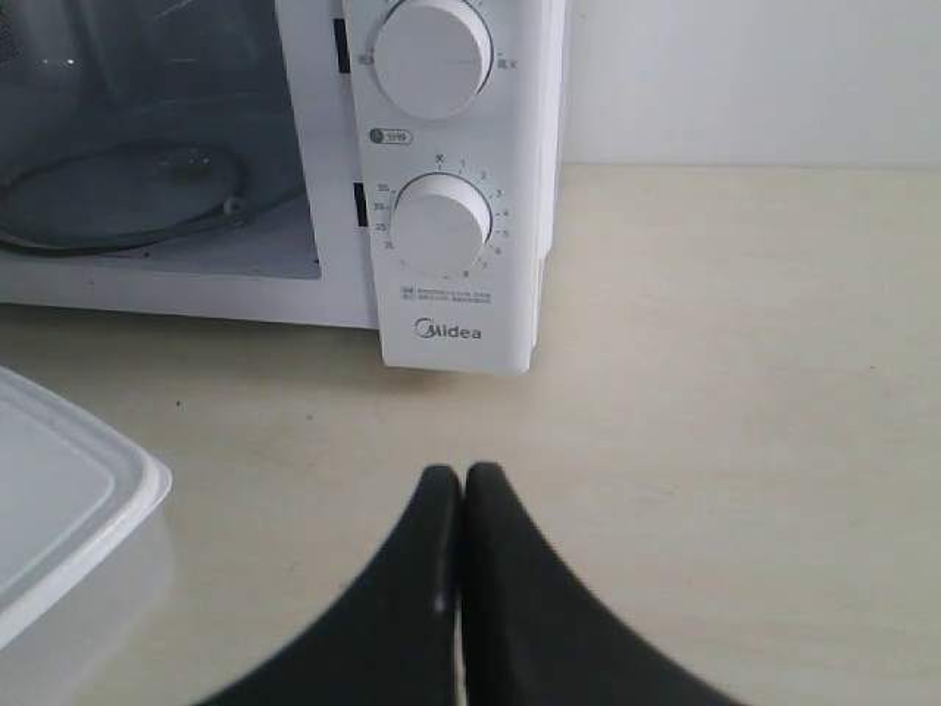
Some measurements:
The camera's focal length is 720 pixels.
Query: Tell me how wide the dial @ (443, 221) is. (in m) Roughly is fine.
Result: It measures about 0.05 metres.
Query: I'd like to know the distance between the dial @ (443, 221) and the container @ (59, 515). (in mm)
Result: 190 millimetres or so.
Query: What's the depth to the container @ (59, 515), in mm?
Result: Its depth is about 276 millimetres.
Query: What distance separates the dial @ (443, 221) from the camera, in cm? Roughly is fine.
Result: 32 centimetres.
